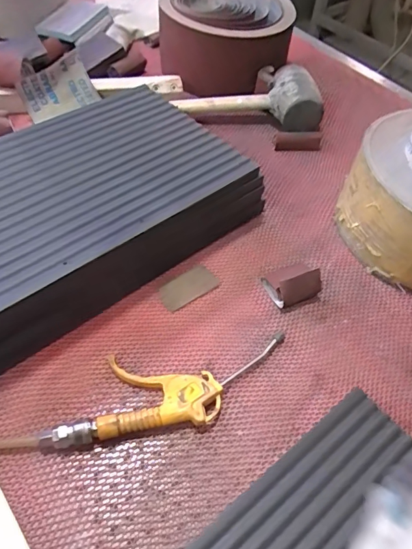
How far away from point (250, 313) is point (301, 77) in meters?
0.431

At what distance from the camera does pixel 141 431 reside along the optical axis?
0.419 metres

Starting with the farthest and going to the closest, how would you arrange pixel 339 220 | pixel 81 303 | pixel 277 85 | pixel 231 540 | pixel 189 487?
pixel 277 85 → pixel 339 220 → pixel 81 303 → pixel 189 487 → pixel 231 540

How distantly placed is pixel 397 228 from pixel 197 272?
24.6 centimetres

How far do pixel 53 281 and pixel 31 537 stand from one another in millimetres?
222

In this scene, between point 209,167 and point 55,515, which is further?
point 209,167

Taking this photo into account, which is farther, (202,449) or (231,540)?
(202,449)

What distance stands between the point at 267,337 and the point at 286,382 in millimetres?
55

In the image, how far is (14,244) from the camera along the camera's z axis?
44.4 centimetres

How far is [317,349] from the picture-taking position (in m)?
0.496

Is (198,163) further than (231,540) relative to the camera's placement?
Yes

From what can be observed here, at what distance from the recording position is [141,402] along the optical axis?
44.7 cm

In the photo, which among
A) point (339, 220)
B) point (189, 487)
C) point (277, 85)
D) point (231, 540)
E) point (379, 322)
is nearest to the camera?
point (231, 540)

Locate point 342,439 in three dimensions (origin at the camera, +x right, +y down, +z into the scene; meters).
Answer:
(0.133, 0.161, 0.422)

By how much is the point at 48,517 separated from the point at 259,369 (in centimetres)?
24.4

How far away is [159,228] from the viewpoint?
48.0 centimetres

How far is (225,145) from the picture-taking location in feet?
1.872

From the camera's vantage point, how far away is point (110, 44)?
0.775 m

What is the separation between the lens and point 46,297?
1.381 ft

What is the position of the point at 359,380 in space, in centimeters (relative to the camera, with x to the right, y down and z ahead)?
(17.0, 11.7, 47.6)

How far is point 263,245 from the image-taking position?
593mm

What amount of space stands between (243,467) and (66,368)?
0.682 ft

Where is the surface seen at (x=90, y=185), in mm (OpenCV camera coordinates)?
(-132, -103, 496)
